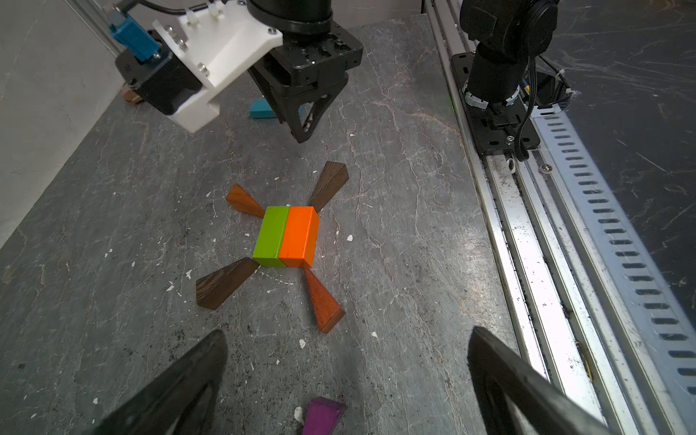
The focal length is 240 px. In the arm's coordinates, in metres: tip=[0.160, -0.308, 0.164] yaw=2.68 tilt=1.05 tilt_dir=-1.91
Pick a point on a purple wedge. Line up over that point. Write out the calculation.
Purple wedge: pixel (321, 415)
Going straight down, the gripper lands at: (381, 361)
Gap right in the image ≈ -0.046 m
Gap up in the image ≈ -0.034 m
Image right, in the arm's axes = (cos(yaw), sin(yaw)) = (cos(2.68), sin(2.68)) = (-0.895, 0.445)
Image up, in the arm's axes = (-sin(yaw), cos(yaw)) = (-0.445, -0.895)
Move = gap right × image right + gap up × image up = -0.046 × (-0.895, 0.445) + (-0.034) × (-0.445, -0.895) = (0.056, 0.010) m
New position = tip + move = (0.160, -0.308) + (0.056, 0.010) = (0.216, -0.298) m
Distance to move = √(0.056² + 0.010²) = 0.057 m
Lined up before moving (within 0.02 m)? 0.057 ≥ 0.02, so no
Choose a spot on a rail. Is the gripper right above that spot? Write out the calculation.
Rail: pixel (546, 263)
Going straight down, the gripper lands at: (381, 361)
Gap right in the image ≈ 0.171 m
Gap up in the image ≈ 0.078 m
Image right, in the arm's axes = (cos(yaw), sin(yaw)) = (cos(2.68), sin(2.68)) = (-0.895, 0.445)
Image up, in the arm's axes = (-sin(yaw), cos(yaw)) = (-0.445, -0.895)
Move = gap right × image right + gap up × image up = 0.171 × (-0.895, 0.445) + 0.078 × (-0.445, -0.895) = (-0.188, 0.006) m
New position = tip + move = (0.160, -0.308) + (-0.188, 0.006) = (-0.028, -0.302) m
Distance to move = √((-0.188)² + 0.006²) = 0.188 m
Lined up (within 0.02 m)? 0.188 ≥ 0.02, so no
